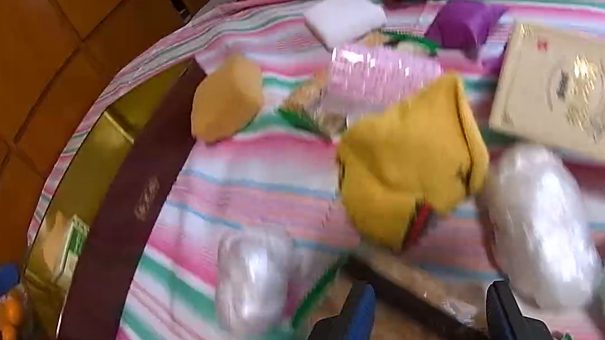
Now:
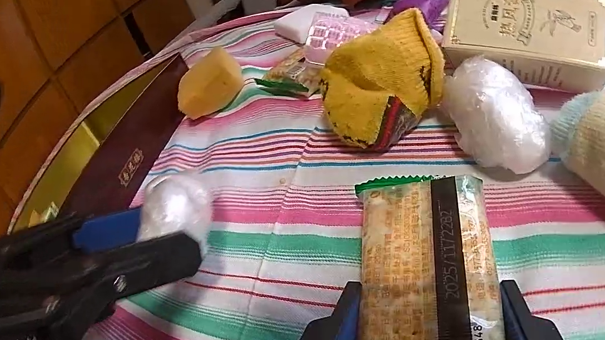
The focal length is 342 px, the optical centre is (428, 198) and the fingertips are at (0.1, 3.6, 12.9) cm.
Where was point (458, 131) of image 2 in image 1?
[495, 239]
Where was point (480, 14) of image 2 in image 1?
[543, 85]
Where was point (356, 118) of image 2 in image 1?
[377, 219]
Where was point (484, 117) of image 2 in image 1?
[527, 244]
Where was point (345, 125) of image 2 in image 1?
[364, 223]
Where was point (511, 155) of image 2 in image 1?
[550, 293]
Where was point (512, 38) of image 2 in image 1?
[581, 128]
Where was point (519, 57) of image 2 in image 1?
[585, 155]
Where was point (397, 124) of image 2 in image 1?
[425, 227]
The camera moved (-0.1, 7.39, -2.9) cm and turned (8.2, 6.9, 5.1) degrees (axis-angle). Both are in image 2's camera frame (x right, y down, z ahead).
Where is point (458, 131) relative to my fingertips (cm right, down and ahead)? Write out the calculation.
In image 1: (495, 239)
Lens distortion: small
Without the rotation = (495, 239) rotated by (-8.2, -6.9, -5.1) degrees = (460, 284)
Shift in y = 284 - 131 = 153 px
Pixels from centre = 284 - 198 = 86 px
Depth = (focal length * move down - pixels from centre * move ahead) / shift = (342 * 7.39 - 86 * (-2.9)) / 153 = (2527.38 - (-249.4)) / 153 = 2776.78 / 153 = 18.1 cm
Right of the camera = (x - centre x) * depth / focal length = (458 - 428) * 18.1 / 342 = 1.6 cm
Down from the camera = (y - centre y) * depth / focal length = (131 - 198) * 18.1 / 342 = -3.5 cm
From the fingertips = (right, down, depth) - fingertips = (1.6, -3.5, 18.1) - (0.1, 3.6, 12.9) = (1.5, -7.1, 5.2) cm
Between the fingers? no
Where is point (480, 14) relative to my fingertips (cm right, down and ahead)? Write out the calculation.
In image 1: (543, 85)
Lens distortion: too large to triangulate
Depth: about 17.3 cm
Right of the camera: about 3.0 cm
Down from the camera: about -10.5 cm
From the fingertips = (right, down, depth) - fingertips = (3.0, -10.5, 17.3) - (0.1, 3.6, 12.9) = (2.9, -14.1, 4.4) cm
Between the fingers? no
